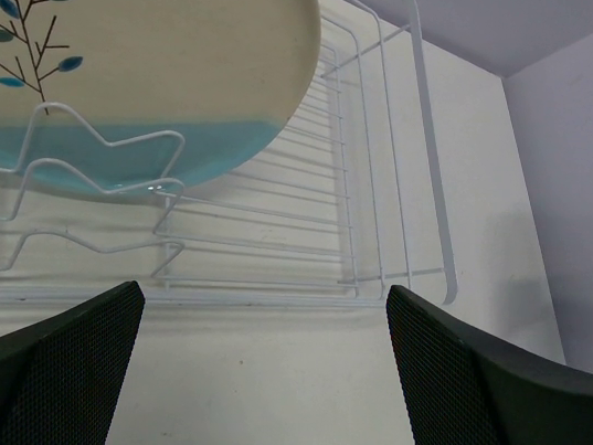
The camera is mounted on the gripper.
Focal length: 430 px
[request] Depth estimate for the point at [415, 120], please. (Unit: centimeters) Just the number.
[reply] 58.8
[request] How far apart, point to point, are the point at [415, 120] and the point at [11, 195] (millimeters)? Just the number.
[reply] 482
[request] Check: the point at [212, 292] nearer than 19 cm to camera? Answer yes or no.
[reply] no
